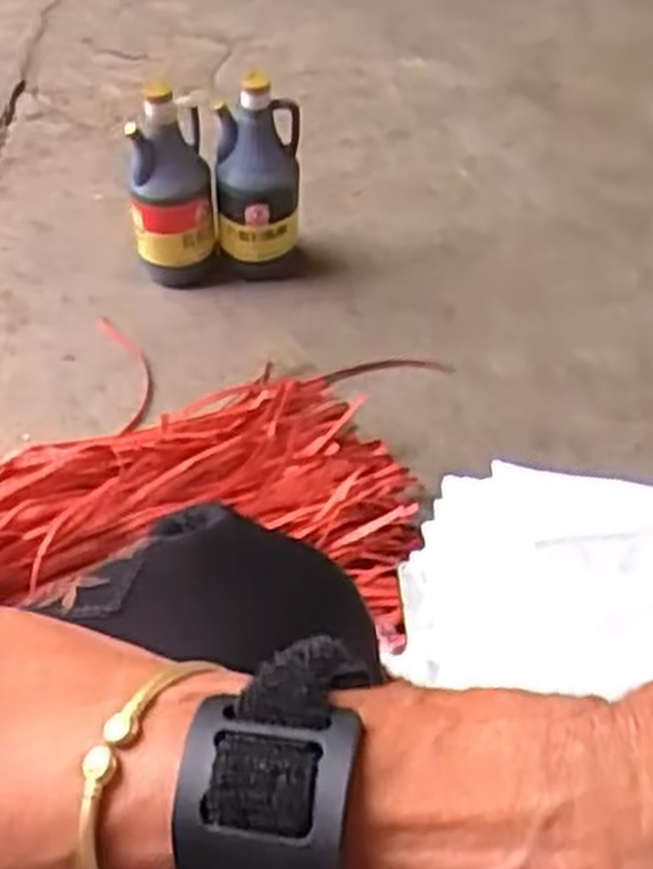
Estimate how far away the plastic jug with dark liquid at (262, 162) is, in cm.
106.3
